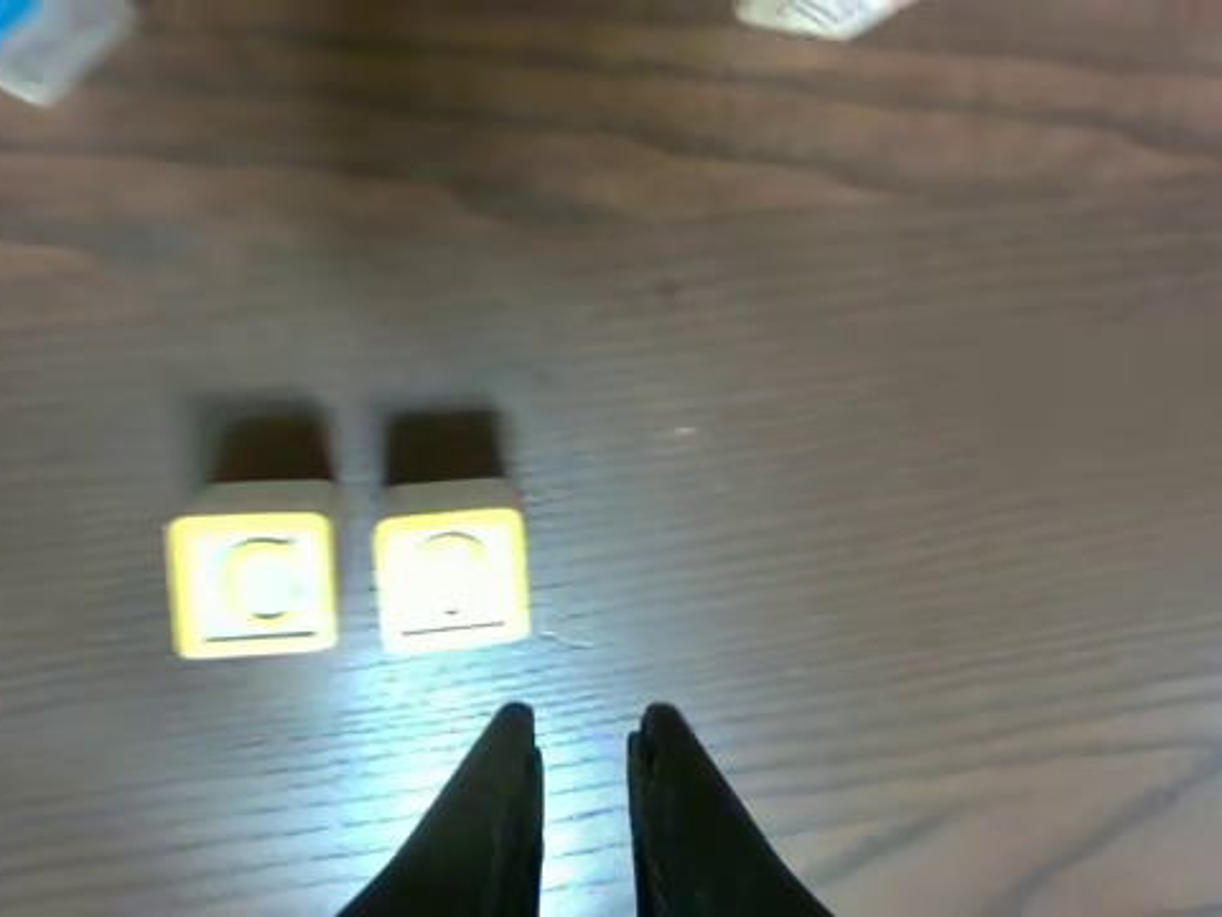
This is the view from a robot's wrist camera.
### I'm wondering whether the yellow-faced cube near [253, 536] is less wide than 0.06 m. Yes or no?
Yes.

### Tell me how far into the scene the yellow-faced cube near [253, 536] sits, measured from the camera. Answer in meters. Round it. Number only.
0.17

